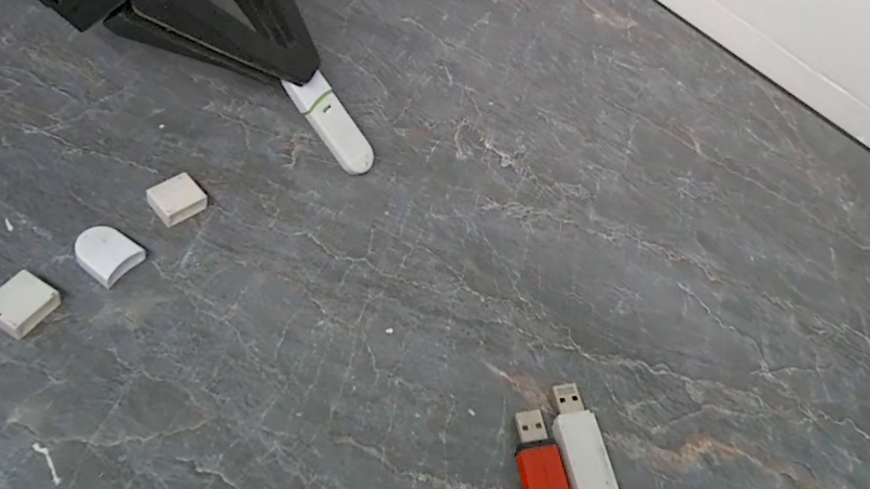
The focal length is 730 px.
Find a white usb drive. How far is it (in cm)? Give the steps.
Location: (334, 130)
Edge pixels: (306, 86), (366, 172)
Span in the image = sqrt((366 - 306)^2 + (172 - 86)^2) = 105 px
Real span: about 4.8 cm
Depth = focal length * real span / span in the image = 730 * 4.8 / 105 = 33.4 cm
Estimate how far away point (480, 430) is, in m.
0.294
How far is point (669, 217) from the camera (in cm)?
41.1
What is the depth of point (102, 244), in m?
0.279
